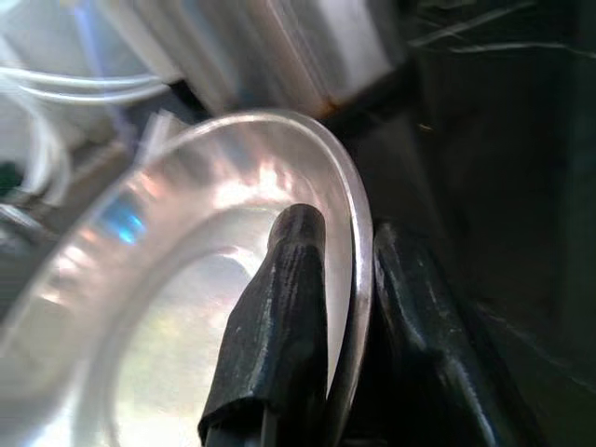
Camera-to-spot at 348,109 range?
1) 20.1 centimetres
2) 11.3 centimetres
1
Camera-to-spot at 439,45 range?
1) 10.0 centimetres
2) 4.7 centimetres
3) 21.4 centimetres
3
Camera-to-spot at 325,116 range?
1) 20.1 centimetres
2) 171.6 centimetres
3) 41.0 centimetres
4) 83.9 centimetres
1
